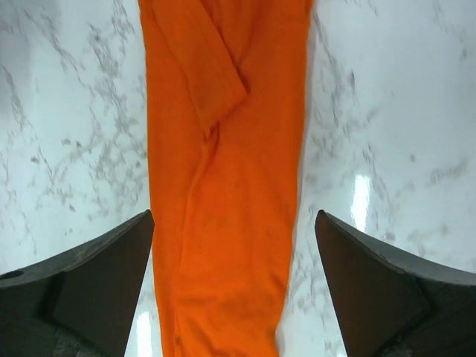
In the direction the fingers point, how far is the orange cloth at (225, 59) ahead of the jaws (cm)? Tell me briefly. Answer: Something like 20.0 cm.
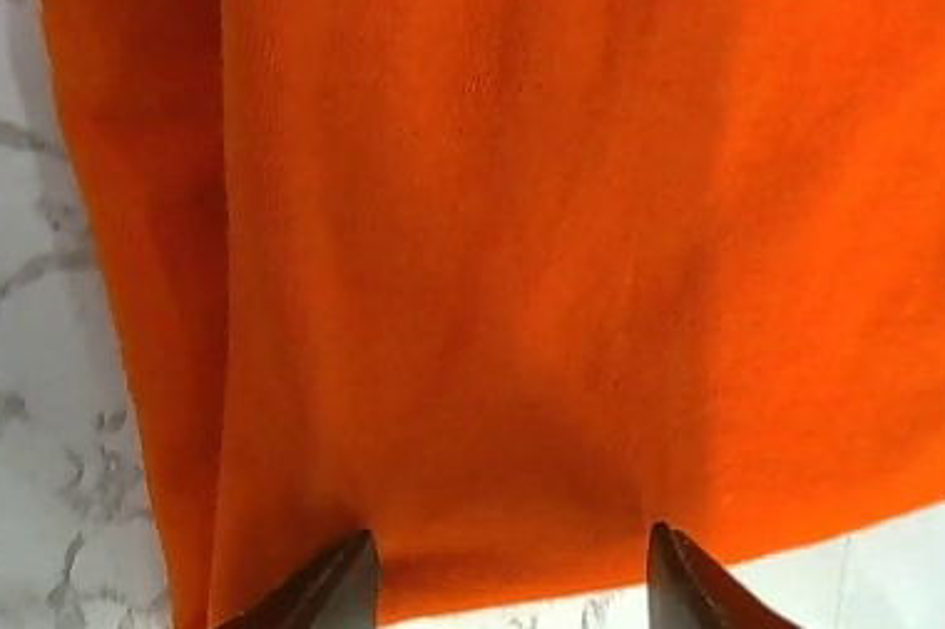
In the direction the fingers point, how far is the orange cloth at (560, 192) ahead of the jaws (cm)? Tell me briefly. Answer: Something like 2.6 cm.
